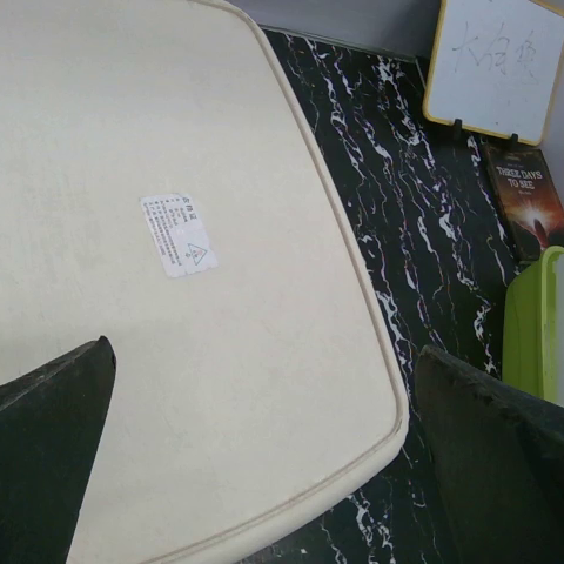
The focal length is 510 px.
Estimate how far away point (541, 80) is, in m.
0.841
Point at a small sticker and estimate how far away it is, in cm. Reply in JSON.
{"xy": [175, 223], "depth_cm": 27.6}
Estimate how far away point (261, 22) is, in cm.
67.2
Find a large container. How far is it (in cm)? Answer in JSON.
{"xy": [78, 106], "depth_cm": 27.0}
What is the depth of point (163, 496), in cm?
22.4
